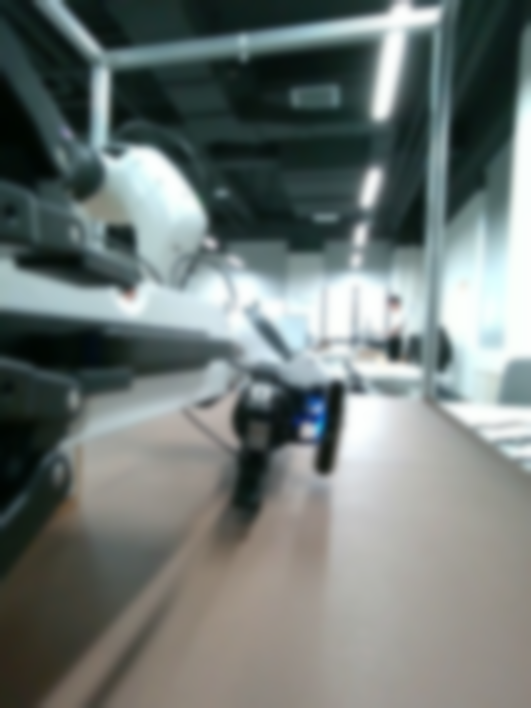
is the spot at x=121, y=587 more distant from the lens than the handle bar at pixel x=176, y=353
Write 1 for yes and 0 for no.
1
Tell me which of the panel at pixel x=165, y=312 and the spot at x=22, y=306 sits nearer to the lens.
That would be the spot at x=22, y=306.
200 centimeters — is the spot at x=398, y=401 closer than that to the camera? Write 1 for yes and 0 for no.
1
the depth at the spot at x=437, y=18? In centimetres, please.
Around 129.2 centimeters.
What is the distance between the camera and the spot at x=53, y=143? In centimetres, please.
I'd say 10.4 centimeters.
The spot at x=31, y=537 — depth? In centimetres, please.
About 10.0 centimeters.
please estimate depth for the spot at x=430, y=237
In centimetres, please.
It's roughly 129.2 centimeters from the lens.
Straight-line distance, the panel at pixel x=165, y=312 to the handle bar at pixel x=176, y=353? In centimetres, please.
Roughly 2.7 centimeters in a straight line.
